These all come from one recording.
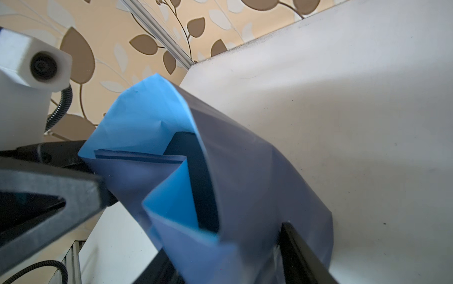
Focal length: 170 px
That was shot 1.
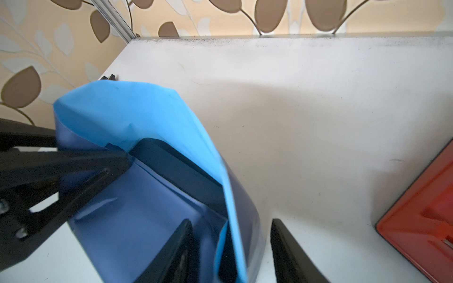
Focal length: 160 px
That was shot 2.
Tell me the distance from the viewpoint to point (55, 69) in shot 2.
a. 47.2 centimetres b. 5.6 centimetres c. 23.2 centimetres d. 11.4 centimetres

a

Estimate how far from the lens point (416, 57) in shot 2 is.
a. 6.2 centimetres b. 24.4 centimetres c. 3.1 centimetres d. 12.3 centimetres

b

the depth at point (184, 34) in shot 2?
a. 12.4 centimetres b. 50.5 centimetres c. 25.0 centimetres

b

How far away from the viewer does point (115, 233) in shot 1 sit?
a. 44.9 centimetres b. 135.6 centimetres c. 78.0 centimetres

a

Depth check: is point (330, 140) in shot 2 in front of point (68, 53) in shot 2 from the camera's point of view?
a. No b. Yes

b

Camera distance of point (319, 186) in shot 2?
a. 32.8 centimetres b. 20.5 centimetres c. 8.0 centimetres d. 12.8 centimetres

b

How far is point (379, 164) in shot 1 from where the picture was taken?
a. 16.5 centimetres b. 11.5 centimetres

a

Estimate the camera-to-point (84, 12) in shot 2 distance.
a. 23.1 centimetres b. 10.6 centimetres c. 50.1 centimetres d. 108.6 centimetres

c

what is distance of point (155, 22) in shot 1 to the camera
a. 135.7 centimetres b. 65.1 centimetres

b

